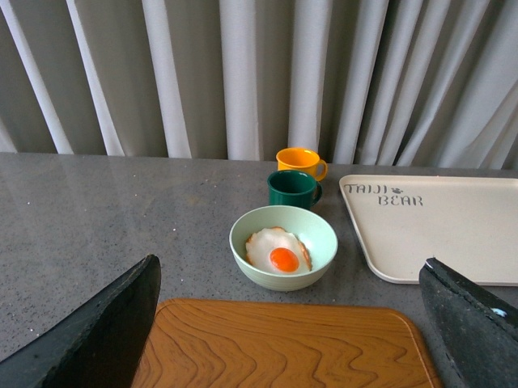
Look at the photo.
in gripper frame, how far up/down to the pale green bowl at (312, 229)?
18.5 cm down.
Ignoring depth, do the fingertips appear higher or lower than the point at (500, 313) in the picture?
Higher.
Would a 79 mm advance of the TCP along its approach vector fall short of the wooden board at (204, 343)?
Yes.
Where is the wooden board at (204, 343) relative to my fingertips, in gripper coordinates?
6.2 cm to the left / 21.5 cm down / 12.8 cm forward.
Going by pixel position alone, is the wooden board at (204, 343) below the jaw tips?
Yes.
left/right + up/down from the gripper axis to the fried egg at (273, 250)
1.2 cm to the right / 19.4 cm down.
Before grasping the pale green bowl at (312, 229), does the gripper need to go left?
No.
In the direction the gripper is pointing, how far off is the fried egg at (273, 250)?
24.8 cm.
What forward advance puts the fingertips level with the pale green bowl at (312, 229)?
27.9 cm.
